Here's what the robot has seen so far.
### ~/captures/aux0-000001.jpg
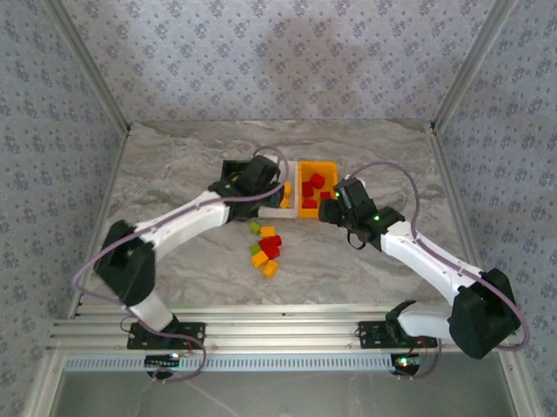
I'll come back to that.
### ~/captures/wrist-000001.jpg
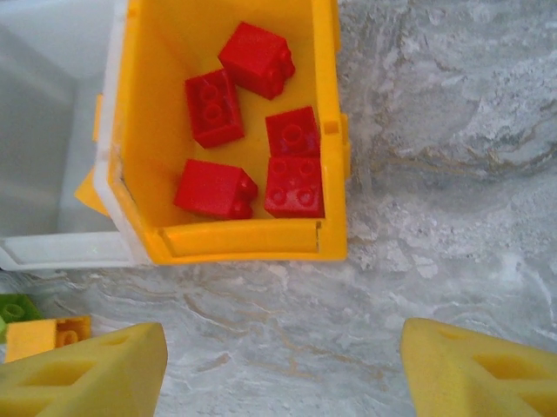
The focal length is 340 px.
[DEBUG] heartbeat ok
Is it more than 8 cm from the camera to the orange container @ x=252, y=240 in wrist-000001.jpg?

Yes.

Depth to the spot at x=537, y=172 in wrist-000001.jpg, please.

20.3 cm.

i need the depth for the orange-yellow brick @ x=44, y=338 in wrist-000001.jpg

22.0 cm.

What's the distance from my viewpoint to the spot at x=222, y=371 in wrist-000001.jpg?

22.0 cm.

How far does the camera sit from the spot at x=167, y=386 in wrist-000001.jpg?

22.6 cm.

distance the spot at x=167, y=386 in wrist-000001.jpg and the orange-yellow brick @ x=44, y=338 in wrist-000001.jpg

8.6 cm.

